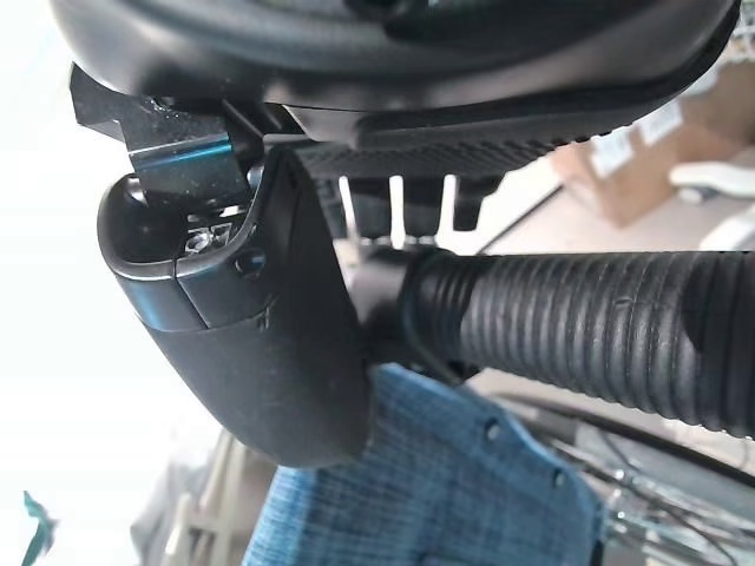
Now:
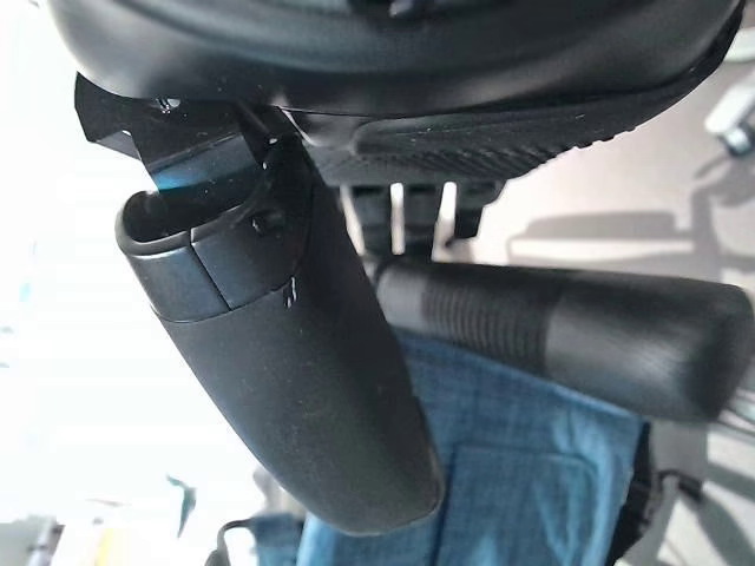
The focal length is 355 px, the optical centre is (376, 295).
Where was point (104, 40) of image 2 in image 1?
on the gripper
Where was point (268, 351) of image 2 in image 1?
moved
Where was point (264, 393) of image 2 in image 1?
moved
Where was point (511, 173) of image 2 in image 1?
on the gripper
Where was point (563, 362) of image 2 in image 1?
moved
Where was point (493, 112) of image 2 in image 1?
on the gripper
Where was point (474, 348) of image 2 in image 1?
moved
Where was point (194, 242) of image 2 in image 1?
moved
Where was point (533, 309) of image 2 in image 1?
moved
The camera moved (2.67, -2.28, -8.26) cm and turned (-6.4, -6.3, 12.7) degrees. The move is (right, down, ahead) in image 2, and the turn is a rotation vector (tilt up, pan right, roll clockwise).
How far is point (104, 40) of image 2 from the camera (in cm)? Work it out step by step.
In image 1: it moves with the camera, so can't triangulate
Depth by eye ≈ 4.4 cm
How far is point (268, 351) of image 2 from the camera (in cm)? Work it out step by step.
In image 1: it moved, so can't triangulate
Depth by eye ≈ 6.5 cm
